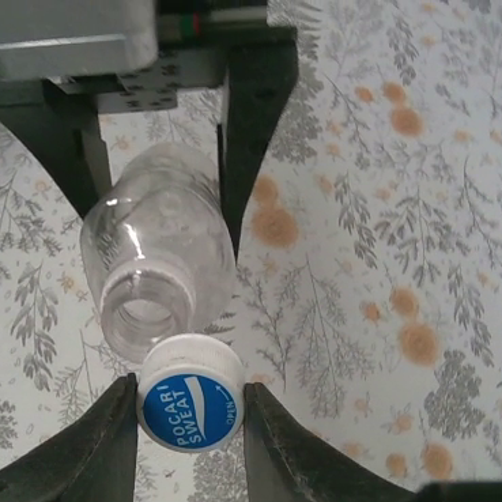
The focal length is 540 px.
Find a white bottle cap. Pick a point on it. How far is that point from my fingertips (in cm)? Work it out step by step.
Where the fingertips would meet: pixel (192, 393), depth ≈ 14.9 cm
White bottle cap: pixel (191, 384), depth ≈ 13.8 cm
Ahead = object depth − fingertip depth = 13.8 − 14.9 = -1.1 cm
Right of the fingertips ≈ 0.0 cm
Down from the fingertips ≈ -0.4 cm
Straight-line distance = √(ahead² + right² + down²) = √((-1.1)² + 0.0² + (-0.4)²) = 1.2 cm
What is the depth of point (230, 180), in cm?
21.9
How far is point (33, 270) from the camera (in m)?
0.448
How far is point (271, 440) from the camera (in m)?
0.100
